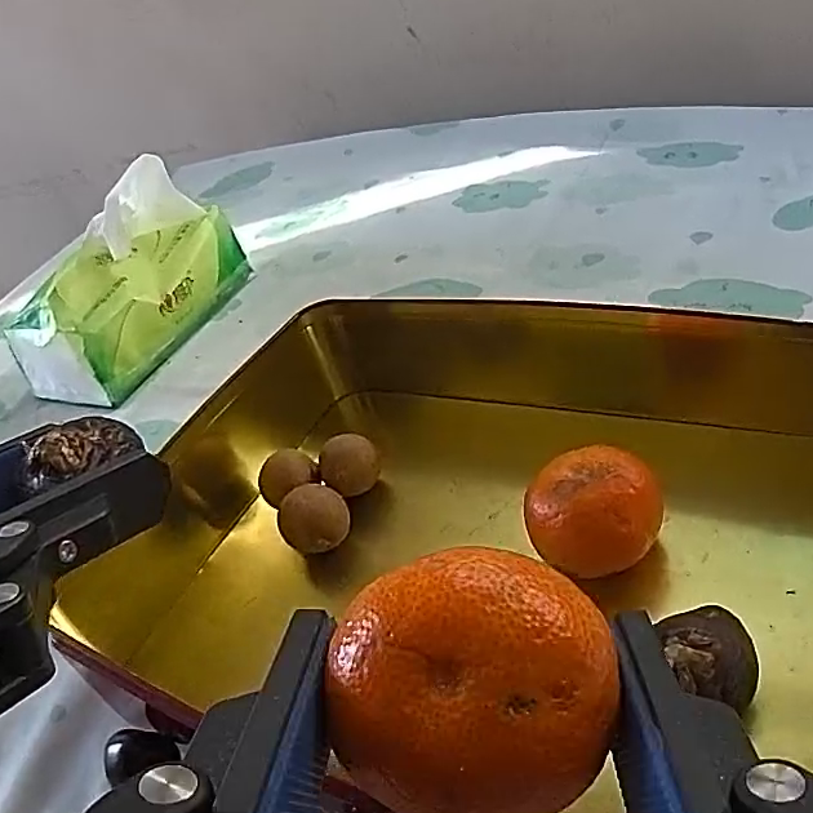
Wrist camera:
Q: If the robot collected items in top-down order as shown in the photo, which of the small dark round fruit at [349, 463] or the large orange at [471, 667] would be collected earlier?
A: the small dark round fruit
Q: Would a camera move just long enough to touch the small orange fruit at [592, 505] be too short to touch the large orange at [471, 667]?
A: no
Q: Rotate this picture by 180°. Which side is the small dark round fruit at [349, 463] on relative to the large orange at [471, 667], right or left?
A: right
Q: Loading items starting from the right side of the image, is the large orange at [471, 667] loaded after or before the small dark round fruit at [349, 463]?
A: before
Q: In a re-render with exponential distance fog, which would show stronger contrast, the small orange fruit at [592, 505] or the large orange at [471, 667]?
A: the large orange
